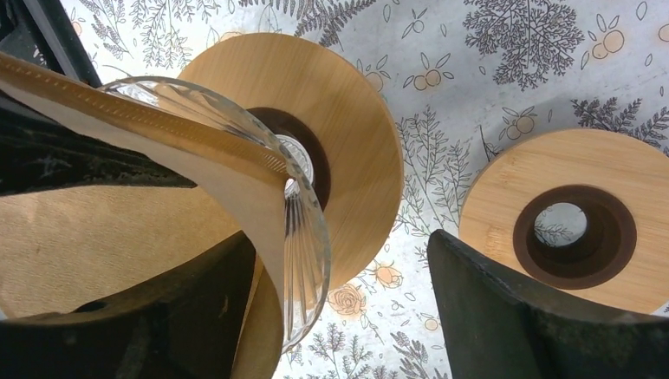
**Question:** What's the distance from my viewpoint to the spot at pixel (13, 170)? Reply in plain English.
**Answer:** 0.066 meters or so.

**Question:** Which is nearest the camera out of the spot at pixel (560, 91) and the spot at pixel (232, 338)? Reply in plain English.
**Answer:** It looks like the spot at pixel (232, 338) is nearer.

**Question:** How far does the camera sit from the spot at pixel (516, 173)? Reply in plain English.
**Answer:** I'd say 0.203 meters.

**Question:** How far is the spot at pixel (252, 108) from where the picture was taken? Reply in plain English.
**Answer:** I'd say 0.163 meters.

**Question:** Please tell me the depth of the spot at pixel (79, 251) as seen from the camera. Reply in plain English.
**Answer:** That's 0.125 meters.

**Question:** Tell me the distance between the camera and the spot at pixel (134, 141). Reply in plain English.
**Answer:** Depth: 0.088 meters.

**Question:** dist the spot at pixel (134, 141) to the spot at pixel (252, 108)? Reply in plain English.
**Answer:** roughly 0.079 meters

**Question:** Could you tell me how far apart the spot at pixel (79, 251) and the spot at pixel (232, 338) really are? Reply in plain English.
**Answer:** Straight line: 0.059 meters.

